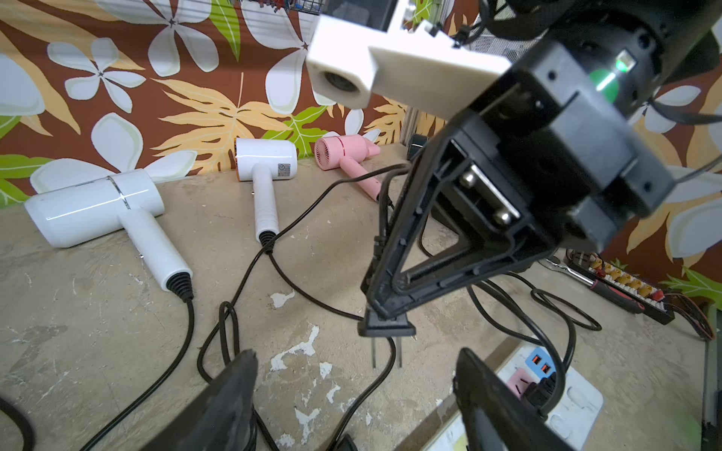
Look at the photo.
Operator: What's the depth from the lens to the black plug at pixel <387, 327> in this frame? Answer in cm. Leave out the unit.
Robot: 12.2
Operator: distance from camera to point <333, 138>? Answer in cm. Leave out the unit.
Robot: 56.7
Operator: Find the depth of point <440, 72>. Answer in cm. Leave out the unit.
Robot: 10.9
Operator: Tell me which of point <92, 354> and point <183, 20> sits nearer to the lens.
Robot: point <92, 354>
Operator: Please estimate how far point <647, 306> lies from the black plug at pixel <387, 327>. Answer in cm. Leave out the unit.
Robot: 52.2
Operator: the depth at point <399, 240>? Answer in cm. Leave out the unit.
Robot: 11.0
